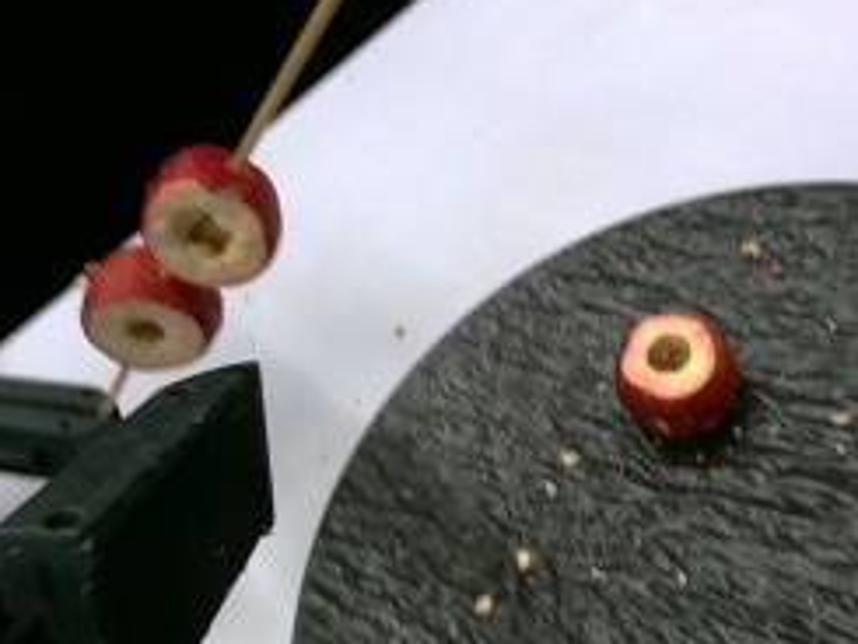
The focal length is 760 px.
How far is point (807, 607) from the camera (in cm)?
15.4
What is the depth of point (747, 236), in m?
0.212
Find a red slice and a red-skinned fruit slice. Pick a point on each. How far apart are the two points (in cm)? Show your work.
Red slice: pixel (152, 316), depth ≈ 17.7 cm
Red-skinned fruit slice: pixel (211, 218), depth ≈ 16.5 cm
Gap across the image ≈ 2.8 cm
Depth gap = 17.7 − 16.5 = 1.2 cm
Distance = √(gap across the image² + depth gap²) = √(2.8² + 1.2²) = 3.0 cm
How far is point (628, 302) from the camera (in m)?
0.221
